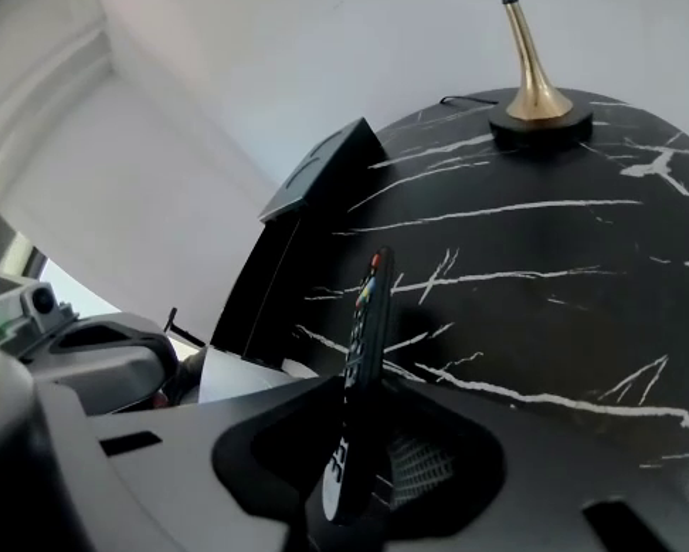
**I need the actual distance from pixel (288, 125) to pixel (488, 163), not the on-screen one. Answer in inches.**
27.3

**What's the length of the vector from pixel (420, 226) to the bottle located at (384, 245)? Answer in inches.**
Not in view

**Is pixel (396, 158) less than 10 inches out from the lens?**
No

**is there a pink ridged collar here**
No

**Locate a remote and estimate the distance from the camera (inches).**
(365, 338), 4.3 inches

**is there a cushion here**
No

